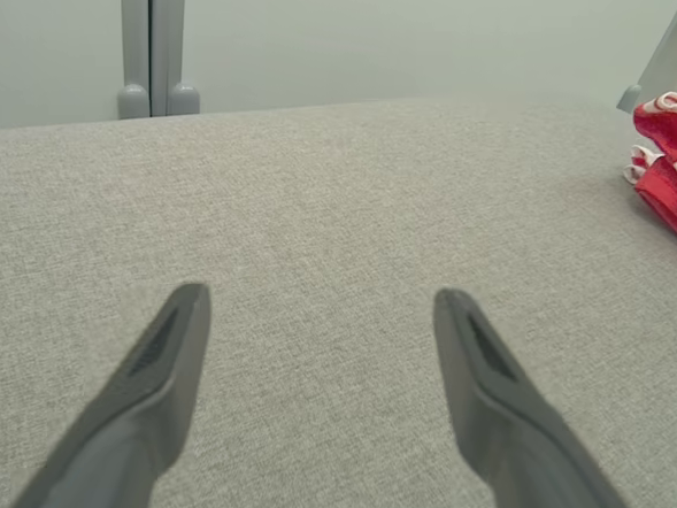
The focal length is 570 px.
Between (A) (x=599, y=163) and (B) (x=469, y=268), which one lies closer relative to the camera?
(B) (x=469, y=268)

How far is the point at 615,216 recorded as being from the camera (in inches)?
15.41

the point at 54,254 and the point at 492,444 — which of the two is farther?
the point at 54,254

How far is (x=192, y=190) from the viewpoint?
310mm

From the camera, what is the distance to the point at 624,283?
329 millimetres

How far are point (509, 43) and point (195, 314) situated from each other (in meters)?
1.028

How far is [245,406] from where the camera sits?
0.205m

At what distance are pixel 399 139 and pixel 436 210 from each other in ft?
0.331

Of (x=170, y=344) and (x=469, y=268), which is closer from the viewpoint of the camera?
(x=170, y=344)

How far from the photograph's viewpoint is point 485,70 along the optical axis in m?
1.004

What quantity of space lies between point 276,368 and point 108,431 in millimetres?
155

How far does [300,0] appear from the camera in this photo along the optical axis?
754 mm

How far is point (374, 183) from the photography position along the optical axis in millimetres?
355

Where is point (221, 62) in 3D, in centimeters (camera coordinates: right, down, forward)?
(-15.7, -25.7, 74.8)

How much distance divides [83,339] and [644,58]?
1.319 metres

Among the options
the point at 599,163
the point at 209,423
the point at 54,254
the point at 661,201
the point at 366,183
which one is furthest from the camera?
the point at 599,163

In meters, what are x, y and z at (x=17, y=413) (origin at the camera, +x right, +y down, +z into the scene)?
(-0.110, 0.055, 0.182)

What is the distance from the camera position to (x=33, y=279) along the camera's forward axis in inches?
9.07

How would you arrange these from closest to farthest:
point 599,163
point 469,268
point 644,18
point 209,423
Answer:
point 209,423
point 469,268
point 599,163
point 644,18

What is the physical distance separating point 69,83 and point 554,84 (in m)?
0.883

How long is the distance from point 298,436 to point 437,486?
53mm

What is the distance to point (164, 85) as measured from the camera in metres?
0.728

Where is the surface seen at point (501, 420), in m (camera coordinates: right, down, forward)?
(0.022, 0.022, 0.076)
